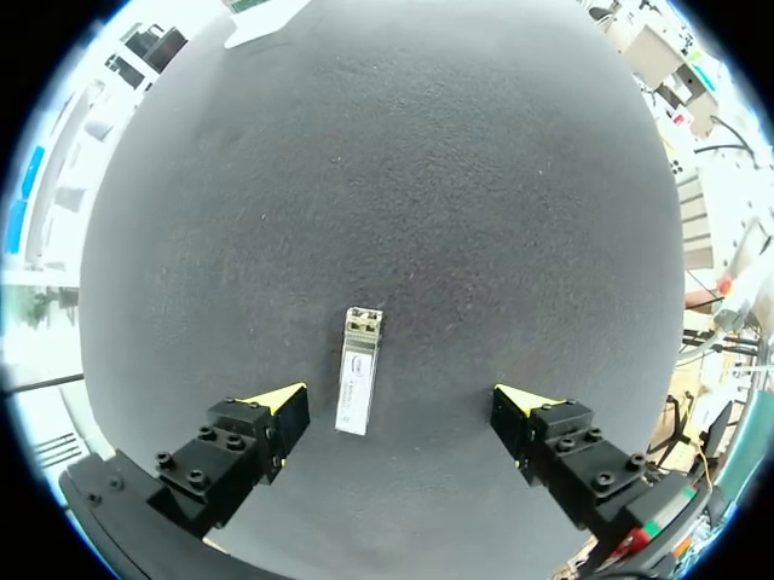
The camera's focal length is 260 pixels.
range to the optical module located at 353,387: 9.9 centimeters.
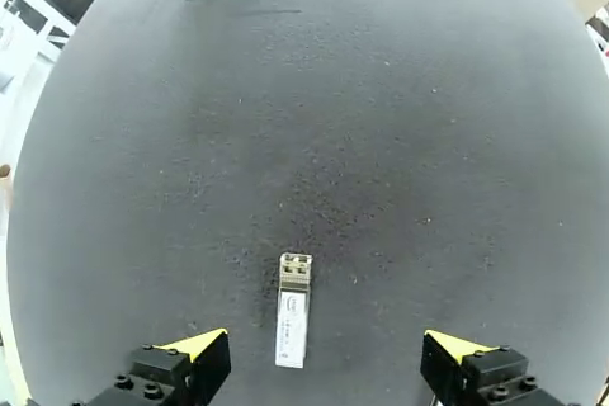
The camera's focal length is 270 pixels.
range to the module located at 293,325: 11.9 centimeters.
